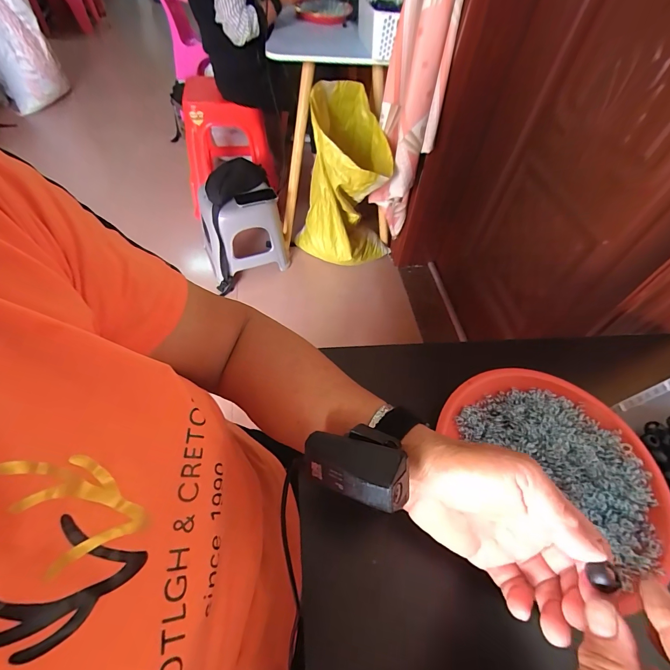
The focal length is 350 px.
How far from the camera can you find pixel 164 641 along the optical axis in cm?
17.4

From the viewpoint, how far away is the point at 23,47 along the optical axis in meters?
1.835

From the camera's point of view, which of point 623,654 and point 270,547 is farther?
point 270,547

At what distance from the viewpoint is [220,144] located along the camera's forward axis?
5.785ft

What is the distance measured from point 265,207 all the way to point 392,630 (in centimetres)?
126.1

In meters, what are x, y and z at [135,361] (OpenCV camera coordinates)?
(-0.118, 0.015, 0.206)

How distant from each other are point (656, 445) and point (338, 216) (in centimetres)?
114.6

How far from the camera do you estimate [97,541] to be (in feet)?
0.541

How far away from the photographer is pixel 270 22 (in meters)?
1.160

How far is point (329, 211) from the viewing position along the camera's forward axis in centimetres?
130.7

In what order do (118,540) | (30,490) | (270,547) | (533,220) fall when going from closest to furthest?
(30,490), (118,540), (270,547), (533,220)

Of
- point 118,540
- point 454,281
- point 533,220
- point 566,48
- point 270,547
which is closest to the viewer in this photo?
point 118,540

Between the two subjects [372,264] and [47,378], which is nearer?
[47,378]

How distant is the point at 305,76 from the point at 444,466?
1.260m

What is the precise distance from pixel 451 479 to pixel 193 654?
172mm

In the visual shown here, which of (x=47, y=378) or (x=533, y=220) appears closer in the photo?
(x=47, y=378)

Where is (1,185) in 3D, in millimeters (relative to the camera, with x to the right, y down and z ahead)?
(-162, -73, 170)

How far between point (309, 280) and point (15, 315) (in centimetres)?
142.8

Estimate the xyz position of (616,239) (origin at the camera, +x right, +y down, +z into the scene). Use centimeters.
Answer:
(59.7, -20.2, 73.9)

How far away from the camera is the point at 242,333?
0.323 meters

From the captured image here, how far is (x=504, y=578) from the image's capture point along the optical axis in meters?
0.238

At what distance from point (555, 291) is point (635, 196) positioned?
283 mm

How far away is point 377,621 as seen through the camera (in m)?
0.315
